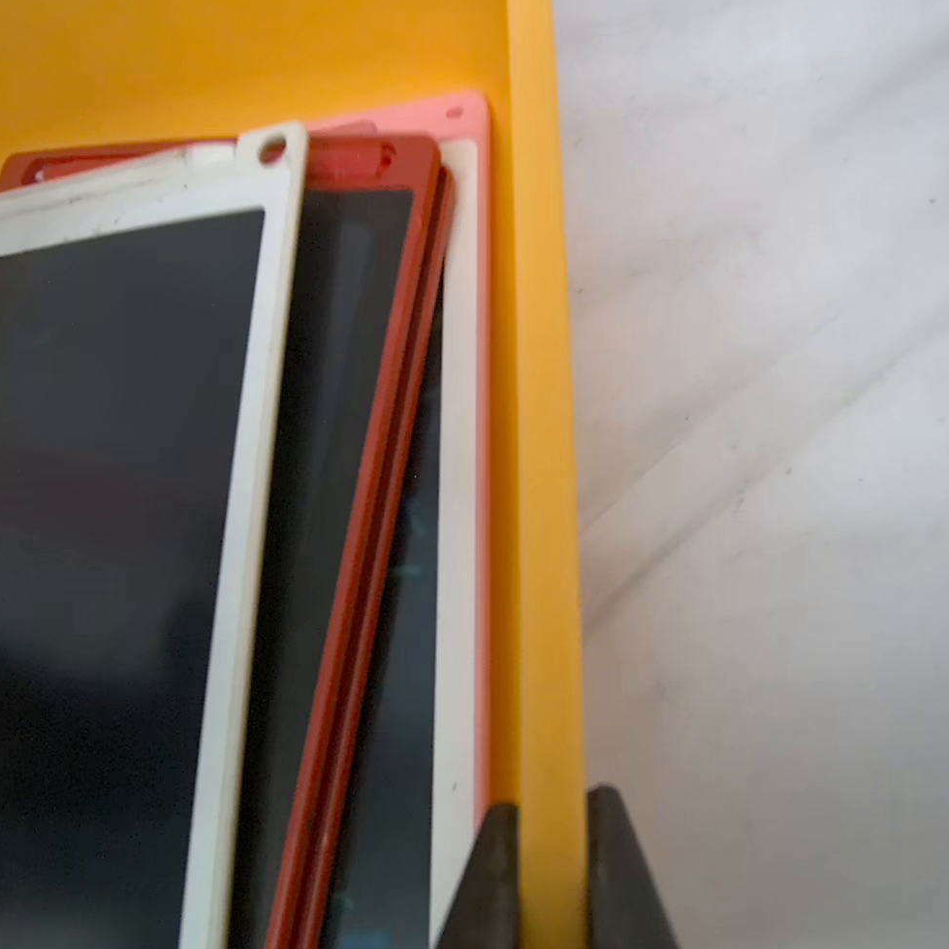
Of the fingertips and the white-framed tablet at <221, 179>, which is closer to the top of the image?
the white-framed tablet at <221, 179>
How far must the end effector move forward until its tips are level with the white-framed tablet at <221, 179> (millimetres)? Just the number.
106
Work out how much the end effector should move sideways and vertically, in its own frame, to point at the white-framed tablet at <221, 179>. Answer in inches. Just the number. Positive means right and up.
-3.1, 3.1
